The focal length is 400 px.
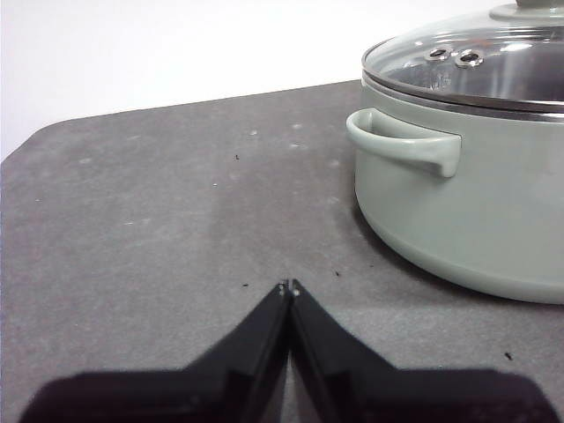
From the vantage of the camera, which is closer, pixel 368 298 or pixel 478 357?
pixel 478 357

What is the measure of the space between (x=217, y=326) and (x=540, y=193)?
21.7 centimetres

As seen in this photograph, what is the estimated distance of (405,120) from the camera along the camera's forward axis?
24.6cm

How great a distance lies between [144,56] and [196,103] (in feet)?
0.37

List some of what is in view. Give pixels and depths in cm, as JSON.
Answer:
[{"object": "steamer", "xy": [467, 203], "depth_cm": 23.6}]

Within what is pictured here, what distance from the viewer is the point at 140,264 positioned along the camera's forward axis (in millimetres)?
350

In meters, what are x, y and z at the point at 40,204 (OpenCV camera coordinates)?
(-0.288, -0.009, 0.467)

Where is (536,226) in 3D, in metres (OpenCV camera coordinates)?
(0.136, 0.008, 0.221)

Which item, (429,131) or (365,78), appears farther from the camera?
(365,78)

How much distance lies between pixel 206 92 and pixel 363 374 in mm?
753

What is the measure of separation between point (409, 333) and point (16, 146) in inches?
29.96

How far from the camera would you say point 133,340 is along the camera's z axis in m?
0.28

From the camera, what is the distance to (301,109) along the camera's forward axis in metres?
0.64

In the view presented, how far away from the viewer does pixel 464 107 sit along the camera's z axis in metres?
0.21

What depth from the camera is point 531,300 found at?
0.26 m

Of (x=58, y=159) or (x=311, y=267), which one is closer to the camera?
(x=311, y=267)

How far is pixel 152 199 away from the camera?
447mm

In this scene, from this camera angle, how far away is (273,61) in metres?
0.74
